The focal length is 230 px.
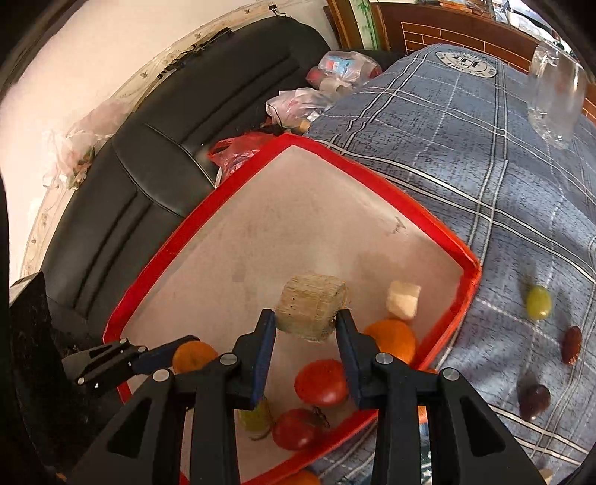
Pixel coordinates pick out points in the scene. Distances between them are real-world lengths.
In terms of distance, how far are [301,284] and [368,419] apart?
0.09 metres

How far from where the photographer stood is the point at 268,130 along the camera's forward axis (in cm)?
67.2

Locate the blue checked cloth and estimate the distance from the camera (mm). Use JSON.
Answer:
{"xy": [484, 149], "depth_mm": 168}

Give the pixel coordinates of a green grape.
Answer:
(538, 302)

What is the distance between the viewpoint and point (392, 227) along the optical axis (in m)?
0.17

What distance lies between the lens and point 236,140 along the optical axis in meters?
0.59

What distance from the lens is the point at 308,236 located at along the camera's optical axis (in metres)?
0.18

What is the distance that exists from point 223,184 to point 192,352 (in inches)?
5.58

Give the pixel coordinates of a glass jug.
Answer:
[557, 97]

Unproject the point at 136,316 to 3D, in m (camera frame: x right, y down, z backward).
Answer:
(-0.179, 0.064, -0.192)

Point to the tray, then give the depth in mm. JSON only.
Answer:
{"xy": [231, 187], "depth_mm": 196}

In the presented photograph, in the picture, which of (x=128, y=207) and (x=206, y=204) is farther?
(x=128, y=207)

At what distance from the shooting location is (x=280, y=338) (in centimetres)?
15.6

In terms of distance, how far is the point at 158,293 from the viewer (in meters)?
0.20

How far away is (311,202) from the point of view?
0.621ft

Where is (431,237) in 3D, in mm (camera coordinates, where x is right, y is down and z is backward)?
(91, -14, -146)

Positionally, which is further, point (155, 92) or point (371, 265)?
point (155, 92)

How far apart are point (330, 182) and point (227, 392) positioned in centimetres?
17.2

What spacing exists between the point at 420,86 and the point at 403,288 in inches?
11.72

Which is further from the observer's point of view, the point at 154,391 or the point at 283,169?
the point at 283,169

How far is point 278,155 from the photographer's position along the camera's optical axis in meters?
0.20

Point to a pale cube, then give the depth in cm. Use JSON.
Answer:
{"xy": [402, 300], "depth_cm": 12.5}
